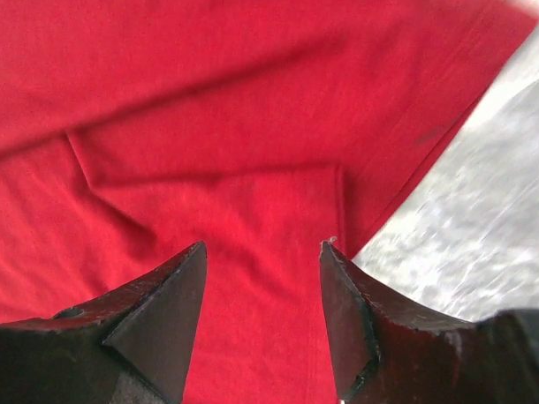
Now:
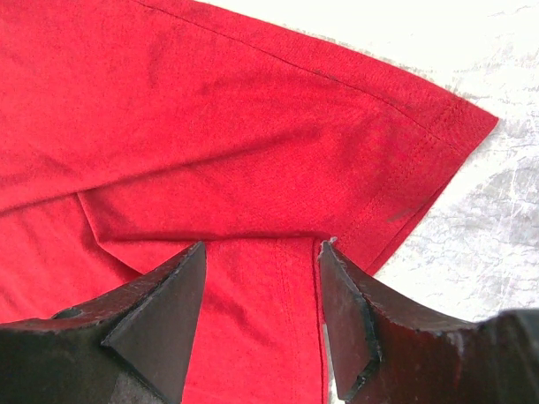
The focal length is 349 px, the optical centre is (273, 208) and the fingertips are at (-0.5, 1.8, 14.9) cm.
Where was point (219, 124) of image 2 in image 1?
[230, 38]
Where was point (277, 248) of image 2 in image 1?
[294, 181]
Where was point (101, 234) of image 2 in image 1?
[94, 179]
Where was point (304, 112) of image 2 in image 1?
[326, 19]
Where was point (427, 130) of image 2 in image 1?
[461, 36]
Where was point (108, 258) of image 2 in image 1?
[102, 208]
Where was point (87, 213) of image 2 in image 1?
[79, 157]
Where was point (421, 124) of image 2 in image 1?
[455, 29]
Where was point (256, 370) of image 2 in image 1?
[269, 326]
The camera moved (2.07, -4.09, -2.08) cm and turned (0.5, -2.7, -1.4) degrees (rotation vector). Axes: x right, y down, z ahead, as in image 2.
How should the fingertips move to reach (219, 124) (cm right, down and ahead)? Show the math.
Same point in image 1: (230, 38)
Lens distortion: small
Corrected for the turn = (230, 38) rotated by (-0.5, 2.7, 1.4) degrees = (251, 42)
Parallax in y = 42 - 124 = -82 px
Pixels from centre = 42 - 208 = -166 px
Depth = (focal length * move down - pixels from centre * move ahead) / parallax = (349 * (-4.09) - (-166) * (-2.08)) / (-82) = (-1427.41 - 345.28) / (-82) = -1772.69 / (-82) = 21.6 cm
Right of the camera = (x - centre x) * depth / focal length = (219 - 273) * 21.6 / 349 = -3.3 cm
Down from the camera = (y - centre y) * depth / focal length = (124 - 208) * 21.6 / 349 = -5.2 cm
Offset = (right, down, depth) - fingertips = (-3.3, -5.2, 21.6) - (-0.5, 1.8, 14.9) = (-2.8, -7.0, 6.7) cm
Between the fingers? no
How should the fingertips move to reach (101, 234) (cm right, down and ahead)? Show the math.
Same point in image 1: (94, 179)
Lens distortion: small
Corrected for the turn = (94, 179) rotated by (-0.5, 2.7, 1.4) degrees = (115, 179)
Parallax in y = 179 - 234 = -55 px
Pixels from centre = 179 - 208 = -29 px
Depth = (focal length * move down - pixels from centre * move ahead) / parallax = (349 * (-4.09) - (-29) * (-2.08)) / (-55) = (-1427.41 - 60.32) / (-55) = -1487.73 / (-55) = 27.0 cm
Right of the camera = (x - centre x) * depth / focal length = (101 - 273) * 27.0 / 349 = -13.3 cm
Down from the camera = (y - centre y) * depth / focal length = (234 - 208) * 27.0 / 349 = 2.0 cm
Offset = (right, down, depth) - fingertips = (-13.3, 2.0, 27.0) - (-0.5, 1.8, 14.9) = (-12.8, 0.2, 12.1) cm
Between the fingers? no
